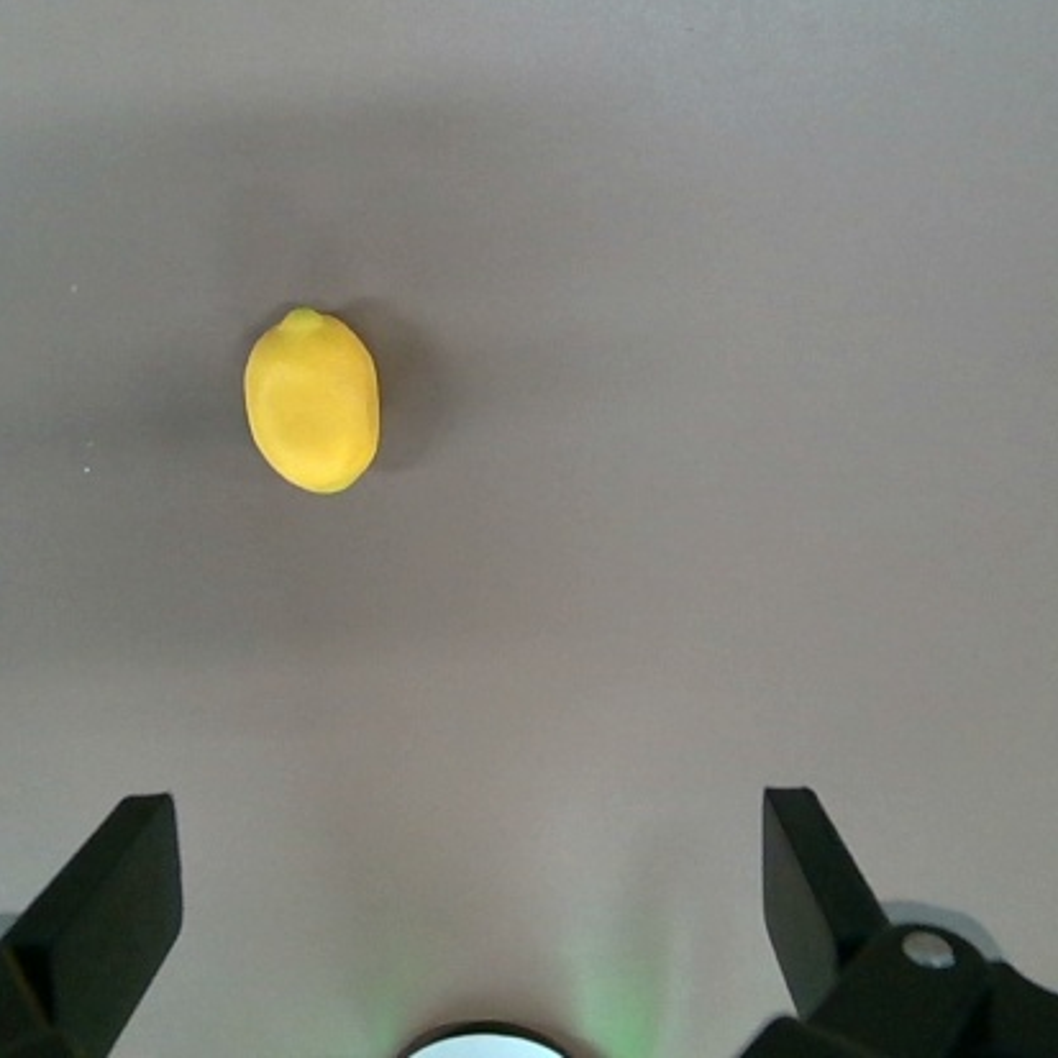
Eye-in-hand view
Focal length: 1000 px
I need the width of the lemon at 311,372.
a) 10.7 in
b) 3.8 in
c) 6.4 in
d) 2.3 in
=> d
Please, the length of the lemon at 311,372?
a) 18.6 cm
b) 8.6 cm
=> b
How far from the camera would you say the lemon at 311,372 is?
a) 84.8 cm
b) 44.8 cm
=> b
